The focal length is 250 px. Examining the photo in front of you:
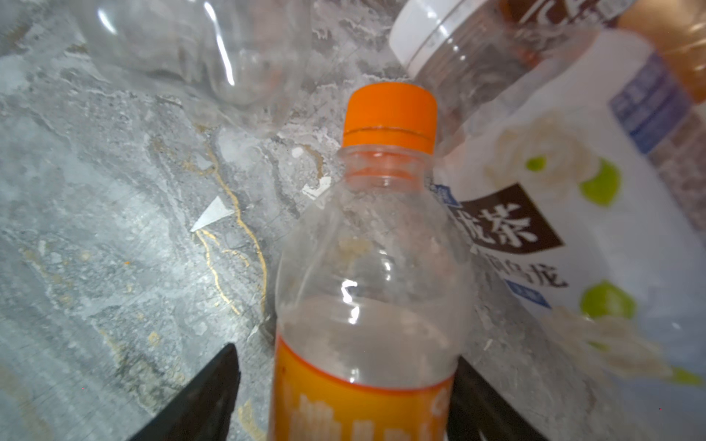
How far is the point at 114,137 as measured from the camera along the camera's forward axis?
0.107m

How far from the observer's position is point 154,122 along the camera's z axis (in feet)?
0.353

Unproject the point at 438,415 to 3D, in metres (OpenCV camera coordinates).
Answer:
(0.028, 0.051, 0.068)

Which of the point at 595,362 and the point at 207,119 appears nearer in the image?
the point at 595,362

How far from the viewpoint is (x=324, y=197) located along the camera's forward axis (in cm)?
10.8

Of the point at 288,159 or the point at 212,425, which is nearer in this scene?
the point at 212,425

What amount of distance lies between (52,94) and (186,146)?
59mm

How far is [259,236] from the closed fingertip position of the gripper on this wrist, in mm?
56

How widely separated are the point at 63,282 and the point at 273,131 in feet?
0.364

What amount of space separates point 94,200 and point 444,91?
0.148m

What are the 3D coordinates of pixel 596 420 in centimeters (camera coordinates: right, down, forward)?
(13.3, 9.7, 12.5)

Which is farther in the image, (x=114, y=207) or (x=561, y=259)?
(x=114, y=207)

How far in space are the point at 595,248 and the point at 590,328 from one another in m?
0.027

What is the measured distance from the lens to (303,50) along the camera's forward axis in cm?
11.0

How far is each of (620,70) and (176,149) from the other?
0.144 meters

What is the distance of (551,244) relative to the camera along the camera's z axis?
68 mm

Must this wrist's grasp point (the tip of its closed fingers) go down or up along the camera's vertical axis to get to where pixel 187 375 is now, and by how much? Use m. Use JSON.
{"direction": "down", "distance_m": 0.018}

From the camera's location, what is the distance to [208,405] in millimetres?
72

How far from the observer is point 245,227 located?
11.2 cm

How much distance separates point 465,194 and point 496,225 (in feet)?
0.042

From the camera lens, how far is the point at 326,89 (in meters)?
0.111

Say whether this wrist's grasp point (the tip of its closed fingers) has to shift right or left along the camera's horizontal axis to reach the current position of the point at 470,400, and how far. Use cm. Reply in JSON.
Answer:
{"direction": "right", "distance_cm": 4.0}

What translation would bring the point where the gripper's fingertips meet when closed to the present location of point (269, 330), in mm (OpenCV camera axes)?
(-29, -1, 20)

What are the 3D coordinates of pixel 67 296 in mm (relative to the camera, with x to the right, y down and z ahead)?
(-118, 33, 108)

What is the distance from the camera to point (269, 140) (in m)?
0.111
